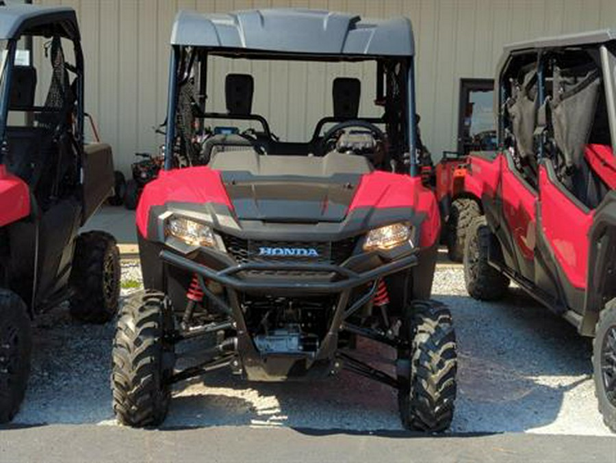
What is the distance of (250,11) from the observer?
14.6 ft

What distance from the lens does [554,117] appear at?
5.14 m

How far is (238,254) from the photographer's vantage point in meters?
3.67

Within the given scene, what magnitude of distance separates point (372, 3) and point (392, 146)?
7.64m

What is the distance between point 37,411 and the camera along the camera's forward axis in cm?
416

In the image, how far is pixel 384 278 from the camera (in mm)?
4059

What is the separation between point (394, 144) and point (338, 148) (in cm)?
53

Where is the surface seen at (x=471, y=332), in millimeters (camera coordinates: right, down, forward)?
(1158, 714, 5887)

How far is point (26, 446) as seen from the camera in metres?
3.68

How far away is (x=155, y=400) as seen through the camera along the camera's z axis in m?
3.77

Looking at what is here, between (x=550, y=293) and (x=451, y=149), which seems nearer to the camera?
(x=550, y=293)

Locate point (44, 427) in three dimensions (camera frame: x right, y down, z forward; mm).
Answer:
(-1240, 923, 3900)

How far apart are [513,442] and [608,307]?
2.76 ft

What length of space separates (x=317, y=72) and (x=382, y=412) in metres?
8.40

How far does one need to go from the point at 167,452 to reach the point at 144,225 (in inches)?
41.4

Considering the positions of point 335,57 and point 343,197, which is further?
point 335,57

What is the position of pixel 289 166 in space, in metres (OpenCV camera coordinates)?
(-0.09, -0.32, 4.14)

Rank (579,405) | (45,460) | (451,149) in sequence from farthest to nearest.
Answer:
(451,149)
(579,405)
(45,460)

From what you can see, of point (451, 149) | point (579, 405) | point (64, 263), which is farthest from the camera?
point (451, 149)

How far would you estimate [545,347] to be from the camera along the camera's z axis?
5543mm

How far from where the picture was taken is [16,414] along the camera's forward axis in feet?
13.2

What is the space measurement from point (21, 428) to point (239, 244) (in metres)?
1.36

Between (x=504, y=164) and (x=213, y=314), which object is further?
(x=504, y=164)
